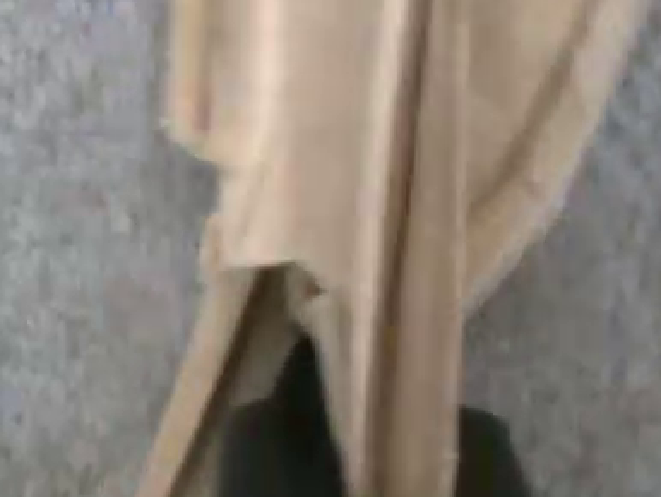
point (x=141, y=259) z-depth: 14.6 centimetres
point (x=528, y=422) z-depth: 14.8 centimetres
depth at point (x=184, y=324): 14.5 centimetres
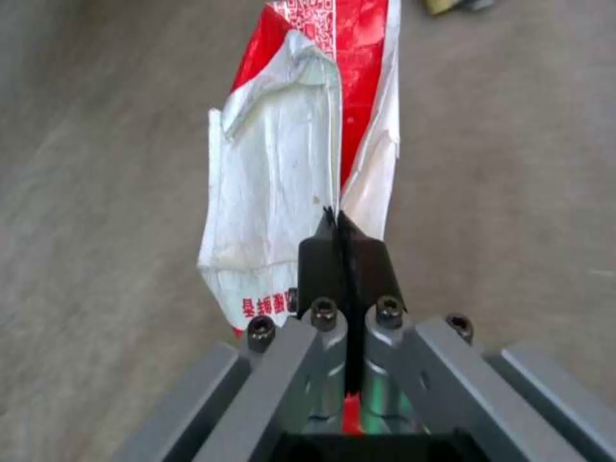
the crushed packet located at (x=295, y=160) z-depth: 16.1 centimetres
point (x=548, y=201) z-depth: 26.0 centimetres
depth at point (x=110, y=158): 28.3 centimetres
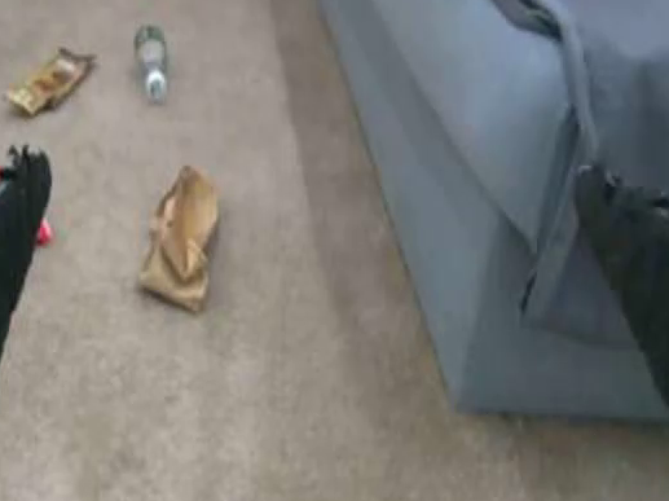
the brown paper located at (x=183, y=240) z-depth: 73.9 centimetres
point (x=186, y=469) z-depth: 57.3 centimetres
depth at point (x=563, y=449): 67.0 centimetres
